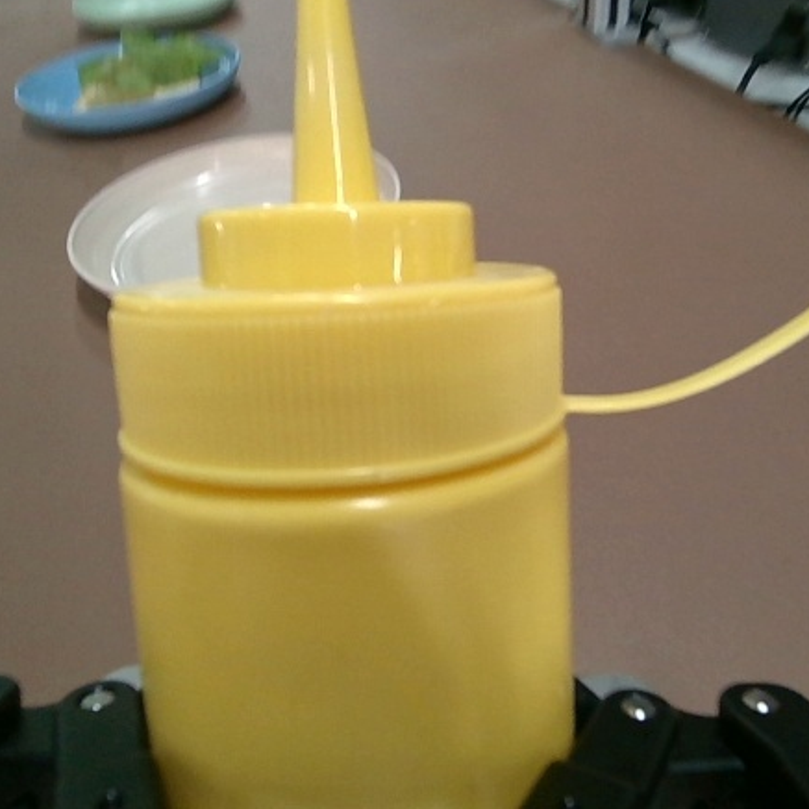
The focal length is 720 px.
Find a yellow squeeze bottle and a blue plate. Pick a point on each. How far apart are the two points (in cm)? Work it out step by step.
Yellow squeeze bottle: pixel (345, 471), depth ~ 6.9 cm
Blue plate: pixel (45, 95), depth ~ 62.3 cm
Gap across the image ~ 41.8 cm
Depth gap = 62.3 - 6.9 = 55.4 cm
Distance = sqrt(gap across the image**2 + depth gap**2) = sqrt(41.8**2 + 55.4**2) = 69.4 cm
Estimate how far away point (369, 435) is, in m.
0.069
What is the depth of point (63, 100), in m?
0.623
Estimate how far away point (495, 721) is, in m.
0.081
